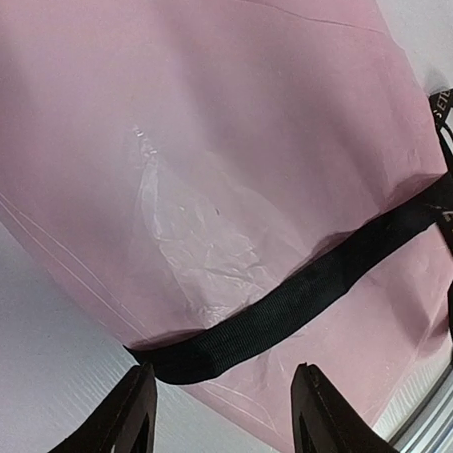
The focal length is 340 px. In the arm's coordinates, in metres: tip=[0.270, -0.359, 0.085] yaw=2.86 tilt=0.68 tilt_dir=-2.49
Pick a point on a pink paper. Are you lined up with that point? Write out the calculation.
Pink paper: pixel (217, 93)
Going straight down, the gripper lands at: (186, 343)
Offset right in the picture: about 0.010 m
Offset up in the picture: about 0.100 m
Picture right, in the arm's axes = (cos(yaw), sin(yaw)) = (cos(2.86), sin(2.86)) = (-0.961, 0.278)
Picture up, in the arm's axes = (-sin(yaw), cos(yaw)) = (-0.278, -0.961)
Move = offset right * picture right + offset up * picture up = 0.010 * (-0.961, 0.278) + 0.100 * (-0.278, -0.961) = (-0.037, -0.093) m
New position = tip + move = (0.270, -0.359) + (-0.037, -0.093) = (0.233, -0.452) m
Distance to move = sqrt((-0.037)^2 + (-0.093)^2) = 0.100 m
Lined up (within 0.02 m)? 0.100 >= 0.02, so no
